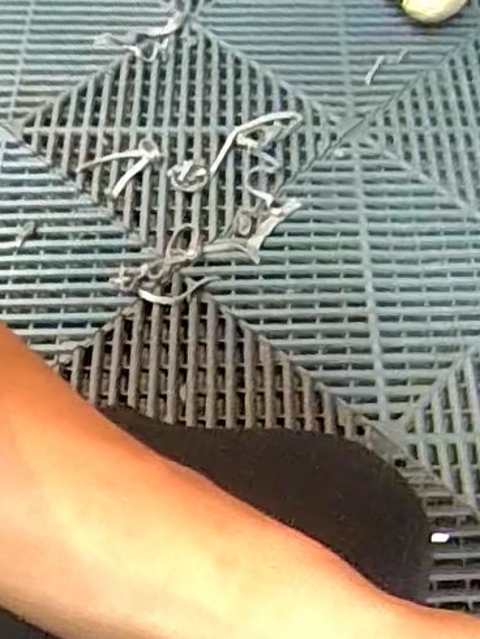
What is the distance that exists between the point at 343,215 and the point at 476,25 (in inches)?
10.42

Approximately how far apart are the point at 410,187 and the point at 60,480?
45.9 centimetres

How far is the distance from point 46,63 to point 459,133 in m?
0.373

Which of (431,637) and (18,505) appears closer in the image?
(431,637)

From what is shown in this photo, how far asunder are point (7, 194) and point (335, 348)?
0.284 metres

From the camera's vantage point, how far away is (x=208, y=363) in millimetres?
528

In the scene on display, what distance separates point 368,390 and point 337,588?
315 millimetres

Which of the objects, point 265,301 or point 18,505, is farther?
point 265,301

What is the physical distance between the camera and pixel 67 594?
8.33 inches

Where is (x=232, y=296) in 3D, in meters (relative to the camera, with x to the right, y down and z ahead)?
(-0.004, -0.016, 0.549)

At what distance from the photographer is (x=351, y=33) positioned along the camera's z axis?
700 mm

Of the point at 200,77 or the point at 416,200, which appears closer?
the point at 416,200

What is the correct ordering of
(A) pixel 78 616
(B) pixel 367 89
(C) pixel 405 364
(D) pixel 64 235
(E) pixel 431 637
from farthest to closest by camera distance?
(B) pixel 367 89 → (D) pixel 64 235 → (C) pixel 405 364 → (A) pixel 78 616 → (E) pixel 431 637

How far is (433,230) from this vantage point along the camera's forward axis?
58.1 centimetres

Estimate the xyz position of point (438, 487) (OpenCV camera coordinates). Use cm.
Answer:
(12.8, 10.7, 46.5)

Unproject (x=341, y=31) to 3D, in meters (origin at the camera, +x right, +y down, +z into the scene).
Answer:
(0.093, -0.259, 0.703)

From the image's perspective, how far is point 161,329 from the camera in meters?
0.543

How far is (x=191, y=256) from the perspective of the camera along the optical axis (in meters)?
0.563

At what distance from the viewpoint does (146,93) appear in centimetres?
68.0

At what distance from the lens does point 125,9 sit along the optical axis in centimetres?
74.4

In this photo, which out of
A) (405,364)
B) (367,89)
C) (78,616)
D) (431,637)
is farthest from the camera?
(367,89)

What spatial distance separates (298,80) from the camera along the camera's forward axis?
67.7 centimetres

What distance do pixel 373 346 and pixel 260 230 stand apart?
12.8 centimetres
